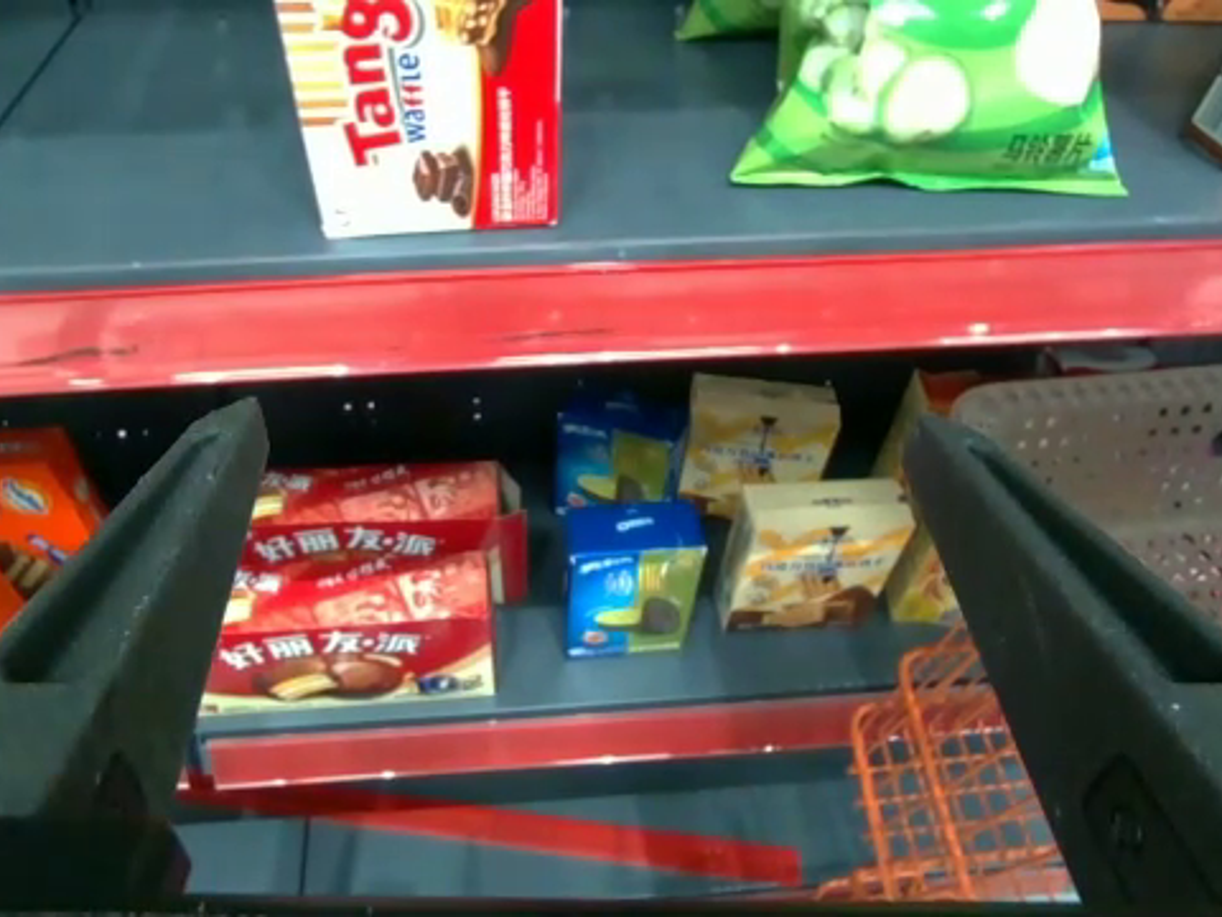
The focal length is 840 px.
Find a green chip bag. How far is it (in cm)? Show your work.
Position in the image: (948, 103)
Edge pixels: (780, 98), (1101, 98)
Size in pixels = 1101 − 780 = 321 px
Physical size ≈ 12.9 cm
Depth = focal length × physical size ÷ size in pixels = 840 × 12.9 ÷ 321 = 33.8 cm
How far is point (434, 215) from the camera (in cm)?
31.3
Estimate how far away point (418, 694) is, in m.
0.600
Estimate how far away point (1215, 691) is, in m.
0.074
